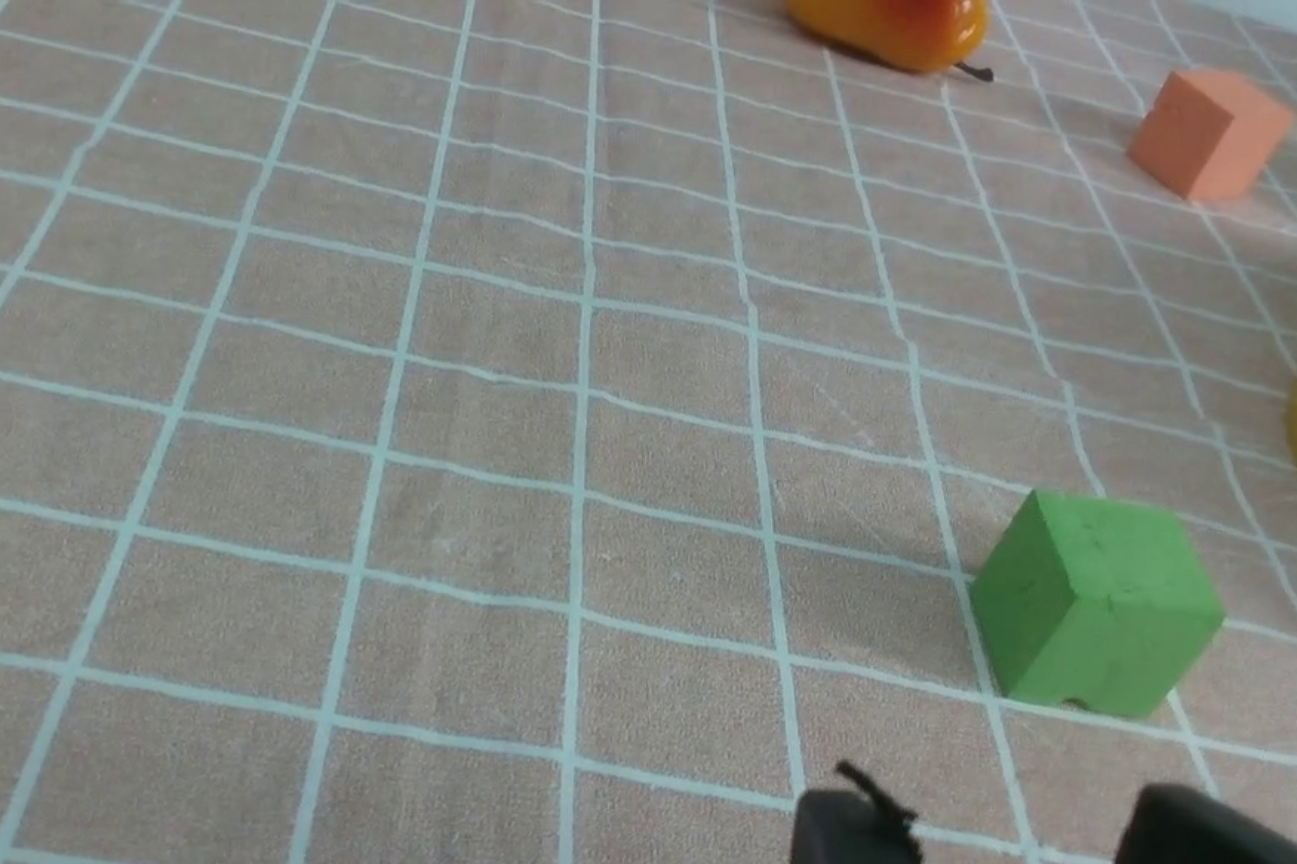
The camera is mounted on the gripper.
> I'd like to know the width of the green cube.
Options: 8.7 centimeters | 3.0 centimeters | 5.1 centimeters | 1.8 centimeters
5.1 centimeters
